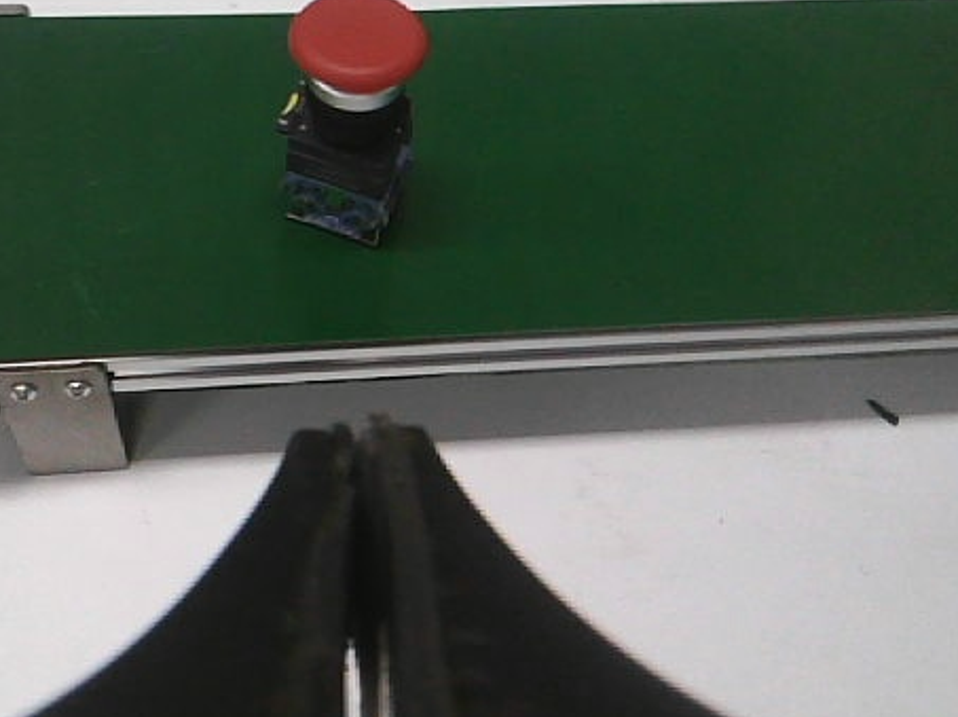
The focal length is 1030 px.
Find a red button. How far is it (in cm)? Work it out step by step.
Pixel: (358, 41)
Edge pixels: (302, 13), (415, 69)
Size in pixels = √((415 - 302)² + (69 - 13)²) = 126 px
Real size ≈ 3.6 cm
Depth = focal length · real size / size in pixels = 1030 · 3.6 / 126 = 29.4 cm
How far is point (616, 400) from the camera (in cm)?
38.9
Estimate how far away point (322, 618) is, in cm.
7.9
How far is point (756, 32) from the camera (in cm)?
40.9
